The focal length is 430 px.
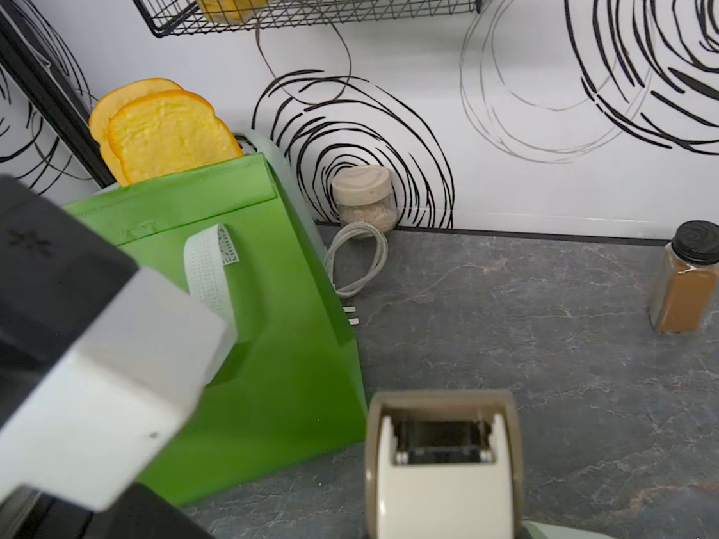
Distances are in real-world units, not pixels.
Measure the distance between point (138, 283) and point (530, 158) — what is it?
51.4cm

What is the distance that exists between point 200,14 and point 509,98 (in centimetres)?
31.0

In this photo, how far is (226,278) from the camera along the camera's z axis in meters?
0.35

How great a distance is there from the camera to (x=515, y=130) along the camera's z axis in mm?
505

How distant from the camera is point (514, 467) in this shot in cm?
7.1

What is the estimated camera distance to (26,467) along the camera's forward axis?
80mm

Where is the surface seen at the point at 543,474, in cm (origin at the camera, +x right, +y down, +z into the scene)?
(15.9, 16.6, 33.7)

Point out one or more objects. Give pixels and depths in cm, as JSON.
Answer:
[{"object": "stapler", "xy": [443, 508], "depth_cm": 6.9}, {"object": "brown spice jar", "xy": [689, 276], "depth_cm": 33.7}]

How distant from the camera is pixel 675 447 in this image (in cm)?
31.4

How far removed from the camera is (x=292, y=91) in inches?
24.12

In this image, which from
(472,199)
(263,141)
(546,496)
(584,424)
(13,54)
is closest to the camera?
(546,496)

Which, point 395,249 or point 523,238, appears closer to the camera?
point 523,238

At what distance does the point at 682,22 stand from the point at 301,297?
0.42 meters

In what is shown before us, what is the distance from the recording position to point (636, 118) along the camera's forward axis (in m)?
0.43

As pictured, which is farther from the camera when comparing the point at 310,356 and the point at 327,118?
the point at 327,118

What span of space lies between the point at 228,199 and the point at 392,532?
11.93 inches

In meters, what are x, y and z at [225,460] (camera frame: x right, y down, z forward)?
(-0.108, 0.151, 0.379)

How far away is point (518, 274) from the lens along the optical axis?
50.0 centimetres
